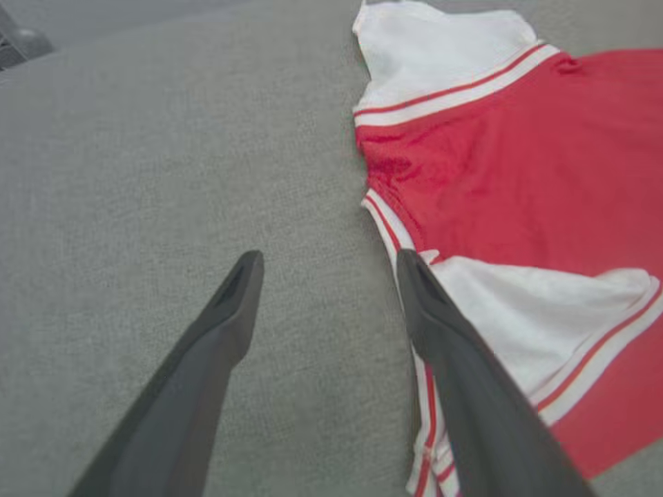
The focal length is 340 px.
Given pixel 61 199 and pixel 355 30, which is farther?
pixel 355 30

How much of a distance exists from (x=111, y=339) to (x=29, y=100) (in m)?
0.217

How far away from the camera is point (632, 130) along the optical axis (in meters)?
0.234

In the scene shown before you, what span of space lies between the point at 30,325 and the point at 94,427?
0.243ft

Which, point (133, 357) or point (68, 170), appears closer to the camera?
point (133, 357)

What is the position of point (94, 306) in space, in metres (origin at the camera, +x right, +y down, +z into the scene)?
(-0.140, 0.034, 0.190)

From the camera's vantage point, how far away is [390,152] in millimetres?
213

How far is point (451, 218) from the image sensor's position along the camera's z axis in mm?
201

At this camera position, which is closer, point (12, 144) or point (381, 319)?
point (381, 319)

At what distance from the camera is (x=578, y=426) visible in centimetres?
17.7

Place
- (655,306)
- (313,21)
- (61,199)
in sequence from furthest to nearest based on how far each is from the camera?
(313,21), (61,199), (655,306)

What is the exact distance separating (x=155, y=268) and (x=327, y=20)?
0.785 ft

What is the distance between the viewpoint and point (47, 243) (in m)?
0.203

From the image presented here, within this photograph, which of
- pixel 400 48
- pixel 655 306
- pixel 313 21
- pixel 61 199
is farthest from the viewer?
pixel 313 21

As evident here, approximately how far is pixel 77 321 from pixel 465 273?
0.219 metres

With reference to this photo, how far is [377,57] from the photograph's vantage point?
24.8cm

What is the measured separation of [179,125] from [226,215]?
8.2cm

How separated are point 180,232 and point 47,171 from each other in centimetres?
11.6

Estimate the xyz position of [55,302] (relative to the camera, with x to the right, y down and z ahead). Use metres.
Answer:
(-0.165, 0.033, 0.191)

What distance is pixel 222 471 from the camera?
0.169 meters

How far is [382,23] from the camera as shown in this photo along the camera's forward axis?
263mm

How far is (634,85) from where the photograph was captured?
9.81 inches

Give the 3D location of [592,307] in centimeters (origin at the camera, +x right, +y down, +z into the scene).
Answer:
(13.6, 3.1, 17.8)
